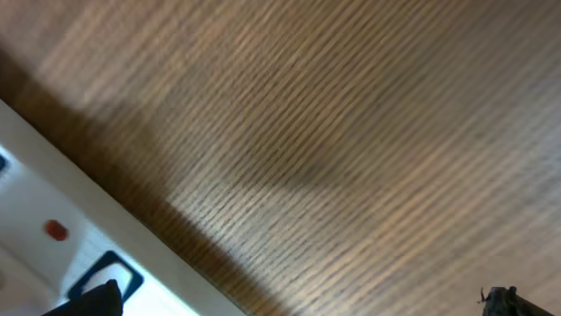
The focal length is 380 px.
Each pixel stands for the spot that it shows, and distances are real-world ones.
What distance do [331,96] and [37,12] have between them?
0.326 feet

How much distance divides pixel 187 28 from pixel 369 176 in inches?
3.00

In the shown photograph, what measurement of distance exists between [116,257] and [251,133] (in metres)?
0.059

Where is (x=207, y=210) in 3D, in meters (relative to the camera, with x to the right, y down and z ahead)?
(-0.026, 0.019, 0.136)

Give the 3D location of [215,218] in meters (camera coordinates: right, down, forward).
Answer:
(-0.023, 0.022, 0.137)

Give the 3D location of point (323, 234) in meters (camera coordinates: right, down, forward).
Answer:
(0.016, 0.027, 0.133)

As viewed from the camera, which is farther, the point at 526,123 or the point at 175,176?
the point at 175,176

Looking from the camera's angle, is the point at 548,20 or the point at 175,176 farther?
the point at 175,176

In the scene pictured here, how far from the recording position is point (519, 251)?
0.410 ft

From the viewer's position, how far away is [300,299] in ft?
0.460

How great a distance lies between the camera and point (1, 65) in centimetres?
13.2

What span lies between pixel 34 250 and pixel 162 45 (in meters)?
0.076

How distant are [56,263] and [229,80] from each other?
3.11 inches

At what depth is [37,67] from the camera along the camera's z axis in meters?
0.131

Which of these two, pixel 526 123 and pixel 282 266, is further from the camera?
pixel 282 266

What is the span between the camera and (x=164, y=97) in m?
0.128

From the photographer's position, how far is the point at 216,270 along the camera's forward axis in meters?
0.142

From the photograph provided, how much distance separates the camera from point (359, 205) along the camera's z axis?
0.128m

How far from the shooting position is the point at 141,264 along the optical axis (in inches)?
4.88

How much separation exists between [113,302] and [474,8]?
12.8 cm

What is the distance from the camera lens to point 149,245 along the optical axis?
13.2 centimetres
